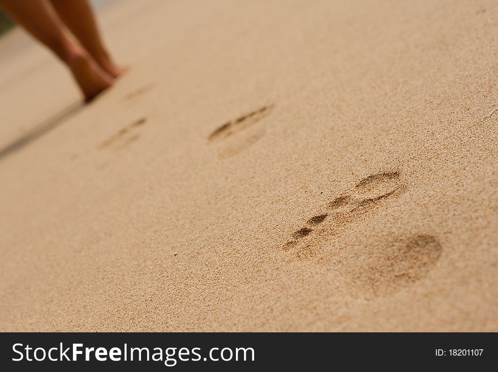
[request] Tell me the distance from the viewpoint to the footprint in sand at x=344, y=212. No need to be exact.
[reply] 498 millimeters
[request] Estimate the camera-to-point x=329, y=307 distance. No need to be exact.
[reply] 441 millimeters
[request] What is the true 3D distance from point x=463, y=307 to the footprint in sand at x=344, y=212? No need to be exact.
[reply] 116 millimeters
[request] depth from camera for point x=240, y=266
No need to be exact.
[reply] 493 millimeters
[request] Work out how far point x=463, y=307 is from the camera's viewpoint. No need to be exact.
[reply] 411 millimeters
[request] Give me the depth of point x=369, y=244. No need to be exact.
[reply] 465 millimeters
